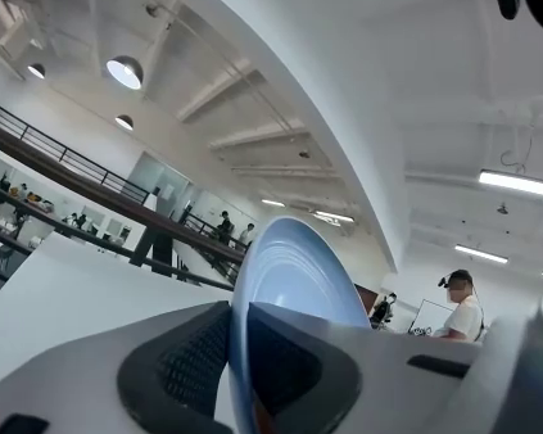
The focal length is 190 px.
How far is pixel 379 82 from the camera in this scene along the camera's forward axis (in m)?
2.094

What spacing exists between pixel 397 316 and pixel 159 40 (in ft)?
26.640

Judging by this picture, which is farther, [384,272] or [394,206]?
[384,272]

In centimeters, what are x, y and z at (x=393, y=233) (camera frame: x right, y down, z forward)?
(236.3, 31.7, 360.8)

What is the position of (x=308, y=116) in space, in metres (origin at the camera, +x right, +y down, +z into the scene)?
(0.317, -0.791, 1.456)

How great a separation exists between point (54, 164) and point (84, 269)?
46.7 centimetres

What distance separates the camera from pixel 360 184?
210.5 cm

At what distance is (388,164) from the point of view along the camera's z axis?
2.737 metres

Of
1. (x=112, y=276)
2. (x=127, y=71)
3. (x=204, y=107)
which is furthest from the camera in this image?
(x=204, y=107)

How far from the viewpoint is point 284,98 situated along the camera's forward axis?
1.355m

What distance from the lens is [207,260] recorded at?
15.948ft

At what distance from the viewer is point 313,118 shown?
1463mm

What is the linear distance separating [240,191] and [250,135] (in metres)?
2.728

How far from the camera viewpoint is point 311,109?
4.536 feet

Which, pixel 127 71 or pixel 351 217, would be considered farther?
pixel 351 217

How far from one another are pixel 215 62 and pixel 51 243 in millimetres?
4005

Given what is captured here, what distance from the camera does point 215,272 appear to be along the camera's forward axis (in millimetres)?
4429

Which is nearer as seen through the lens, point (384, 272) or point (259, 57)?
point (259, 57)

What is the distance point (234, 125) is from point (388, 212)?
14.029 ft

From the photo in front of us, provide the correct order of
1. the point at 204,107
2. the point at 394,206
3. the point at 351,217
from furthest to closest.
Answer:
the point at 351,217, the point at 204,107, the point at 394,206

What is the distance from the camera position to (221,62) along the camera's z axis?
9.617ft

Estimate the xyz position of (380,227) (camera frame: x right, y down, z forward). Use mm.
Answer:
(1704, 176, 2957)

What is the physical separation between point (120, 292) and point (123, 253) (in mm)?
346
